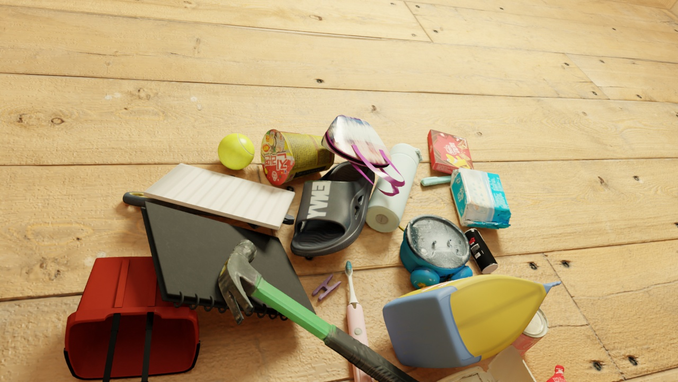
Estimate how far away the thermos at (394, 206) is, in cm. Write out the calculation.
Edge pixels: (408, 144), (378, 231)
True size parallel to the image plane ≈ 17.5 cm
Apparent size = sqrt((408 - 378)^2 + (231 - 144)^2) = 92 px
Focal length ≈ 490 px
Distance from the camera = focal length * true size / apparent size = 490 * 17.5 / 92 = 93.2 cm
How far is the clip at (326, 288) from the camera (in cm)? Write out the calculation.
Edge pixels: (317, 300), (340, 281)
True size parallel to the image plane ≈ 4.7 cm
Apparent size = sqrt((340 - 317)^2 + (300 - 281)^2) = 30 px
Distance from the camera = focal length * true size / apparent size = 490 * 4.7 / 30 = 76.8 cm
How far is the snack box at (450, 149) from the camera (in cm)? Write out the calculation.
Edge pixels: (428, 151), (469, 151)
True size parallel to the image plane ≈ 8.9 cm
Apparent size = 469 - 428 = 41 px
Distance from the camera = focal length * true size / apparent size = 490 * 8.9 / 41 = 106.4 cm
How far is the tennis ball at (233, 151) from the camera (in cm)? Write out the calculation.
Edge pixels: (217, 151), (254, 151)
True size parallel to the image plane ≈ 6.7 cm
Apparent size = 254 - 217 = 37 px
Distance from the camera = focal length * true size / apparent size = 490 * 6.7 / 37 = 88.7 cm
